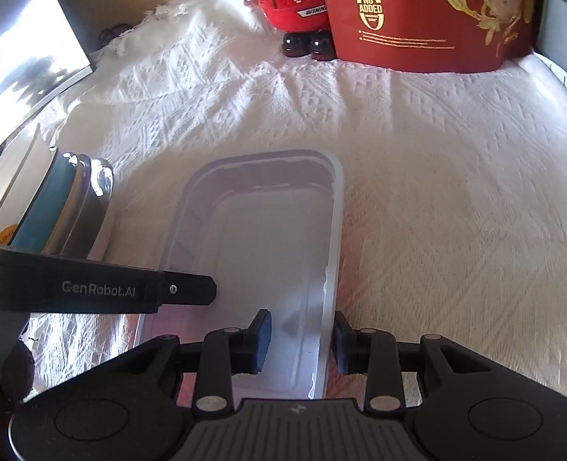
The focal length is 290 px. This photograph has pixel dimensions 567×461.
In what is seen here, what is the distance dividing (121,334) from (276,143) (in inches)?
8.09

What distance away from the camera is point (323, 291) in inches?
6.11

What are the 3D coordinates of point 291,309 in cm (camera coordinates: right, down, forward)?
(0.4, 4.2, 15.5)

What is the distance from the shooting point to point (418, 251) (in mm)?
168

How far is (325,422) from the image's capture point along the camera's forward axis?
4.9cm

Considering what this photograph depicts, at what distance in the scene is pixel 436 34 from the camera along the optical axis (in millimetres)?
207

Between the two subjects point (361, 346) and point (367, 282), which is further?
point (367, 282)

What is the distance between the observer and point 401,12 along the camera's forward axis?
0.20 metres

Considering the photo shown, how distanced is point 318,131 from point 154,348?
215 mm

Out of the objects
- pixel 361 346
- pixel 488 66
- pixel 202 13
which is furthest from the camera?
pixel 202 13

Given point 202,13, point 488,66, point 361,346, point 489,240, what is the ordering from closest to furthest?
1. point 361,346
2. point 489,240
3. point 488,66
4. point 202,13

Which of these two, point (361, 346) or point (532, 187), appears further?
point (532, 187)

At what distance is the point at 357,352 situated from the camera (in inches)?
3.50

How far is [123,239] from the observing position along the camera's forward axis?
0.25 m

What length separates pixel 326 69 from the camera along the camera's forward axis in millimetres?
289

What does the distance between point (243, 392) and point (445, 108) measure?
0.27 metres

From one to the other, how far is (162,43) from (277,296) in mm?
444

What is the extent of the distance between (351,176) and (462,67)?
0.634ft

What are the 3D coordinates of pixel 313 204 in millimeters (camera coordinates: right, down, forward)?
(18, -16, 179)

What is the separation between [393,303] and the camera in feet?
0.52

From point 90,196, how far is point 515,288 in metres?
0.32

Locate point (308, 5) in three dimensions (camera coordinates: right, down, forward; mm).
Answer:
(21, -232, 236)

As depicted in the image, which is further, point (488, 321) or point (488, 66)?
point (488, 66)
